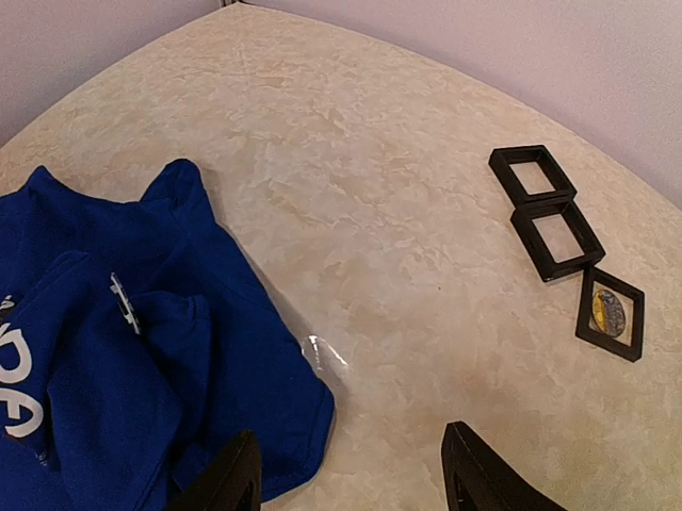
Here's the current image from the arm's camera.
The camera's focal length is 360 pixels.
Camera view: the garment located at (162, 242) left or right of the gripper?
left
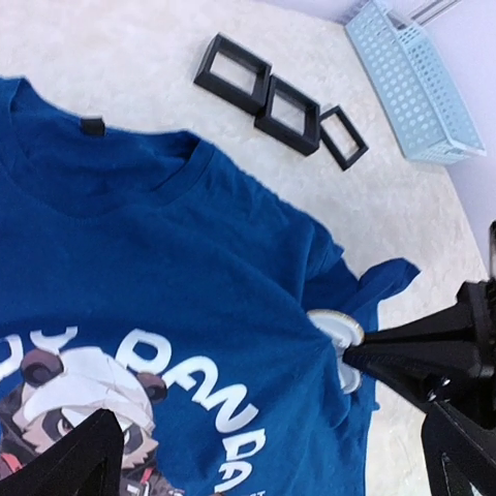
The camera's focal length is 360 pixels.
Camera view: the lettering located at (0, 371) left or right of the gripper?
left
